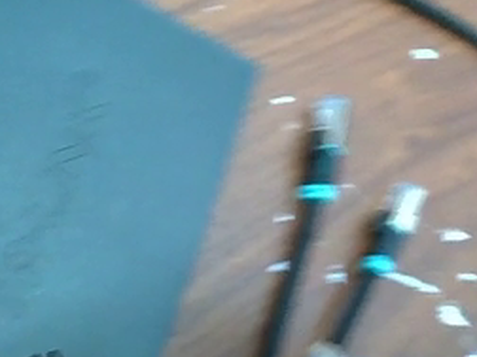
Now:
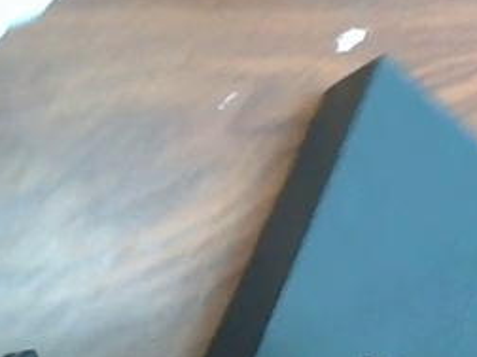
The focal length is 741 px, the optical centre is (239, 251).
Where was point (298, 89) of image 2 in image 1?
out of view
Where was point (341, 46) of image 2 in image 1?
out of view
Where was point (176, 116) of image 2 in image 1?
out of view
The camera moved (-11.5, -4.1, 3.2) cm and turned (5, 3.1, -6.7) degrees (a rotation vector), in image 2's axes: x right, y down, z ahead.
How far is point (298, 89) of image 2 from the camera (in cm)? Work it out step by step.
Match in image 1: out of view, so can't triangulate
Depth by eye ~ 21.6 cm
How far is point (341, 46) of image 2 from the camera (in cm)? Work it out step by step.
Match in image 1: out of view, so can't triangulate
Depth by eye ~ 22.8 cm
